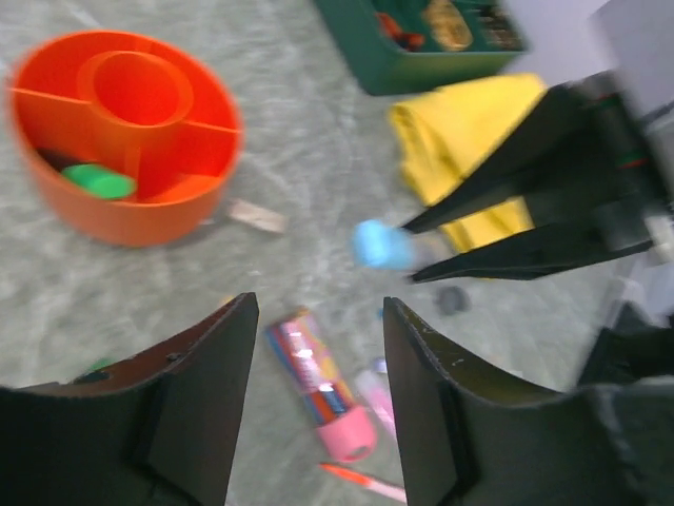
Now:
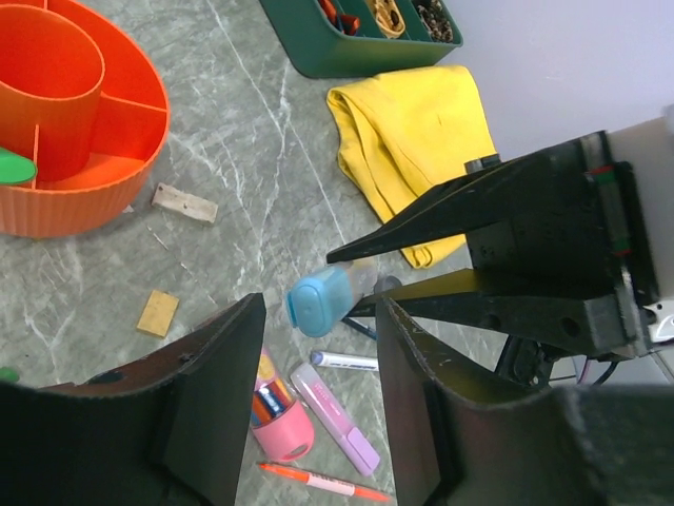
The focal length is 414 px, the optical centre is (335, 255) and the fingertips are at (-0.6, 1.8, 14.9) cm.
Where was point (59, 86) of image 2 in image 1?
[152, 116]
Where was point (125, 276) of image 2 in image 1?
[205, 281]
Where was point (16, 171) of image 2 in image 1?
[115, 188]
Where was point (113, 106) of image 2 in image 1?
[194, 130]
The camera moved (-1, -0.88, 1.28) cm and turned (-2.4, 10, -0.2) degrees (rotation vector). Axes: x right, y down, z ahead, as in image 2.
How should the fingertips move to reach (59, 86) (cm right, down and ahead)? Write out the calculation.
In image 1: (152, 116)
Lens distortion: small
Corrected for the turn = (152, 116) rotated by (2.4, -10, 0.2) degrees = (54, 80)
Parallax in y = 80 - 86 = -6 px, too small to triangulate
Estimated depth ~ 27.1 cm
Right of the camera ~ -18.4 cm
Down from the camera ~ -11.2 cm
From the fingertips = (right, down, depth) - fingertips = (-18.4, -11.2, 27.1) - (-0.6, 1.8, 14.9) = (-17.8, -13.0, 12.2) cm
Between the fingers? no
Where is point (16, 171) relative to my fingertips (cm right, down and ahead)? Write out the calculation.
In image 1: (115, 188)
Lens distortion: small
Corrected for the turn = (115, 188) rotated by (2.4, -10, 0.2) degrees = (10, 160)
Parallax in y = 160 - 171 = -11 px
Pixels from centre = 160 - 255 = -95 px
Depth = (focal length * move down - pixels from centre * move ahead) / parallax = (414 * (-0.88) - (-95) * 1.28) / (-11) = (-364.32 - (-121.6)) / (-11) = -242.72 / (-11) = 22.1 cm
Right of the camera ~ -17.3 cm
Down from the camera ~ -4.6 cm
From the fingertips = (right, down, depth) - fingertips = (-17.3, -4.6, 22.1) - (-0.6, 1.8, 14.9) = (-16.7, -6.4, 7.2) cm
Between the fingers? no
